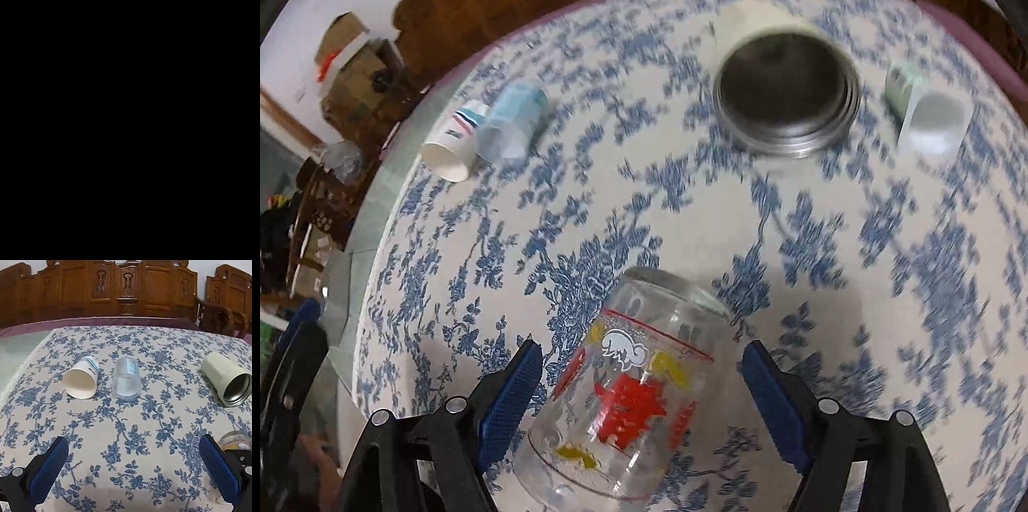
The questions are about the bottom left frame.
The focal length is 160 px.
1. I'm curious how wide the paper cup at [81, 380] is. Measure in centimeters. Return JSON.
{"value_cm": 8.7}
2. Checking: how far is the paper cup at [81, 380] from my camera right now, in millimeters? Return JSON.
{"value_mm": 305}
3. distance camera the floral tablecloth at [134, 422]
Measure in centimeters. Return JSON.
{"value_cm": 28.7}
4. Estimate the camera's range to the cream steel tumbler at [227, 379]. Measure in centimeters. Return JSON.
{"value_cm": 29.3}
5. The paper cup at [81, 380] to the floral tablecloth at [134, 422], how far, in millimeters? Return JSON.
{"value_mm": 130}
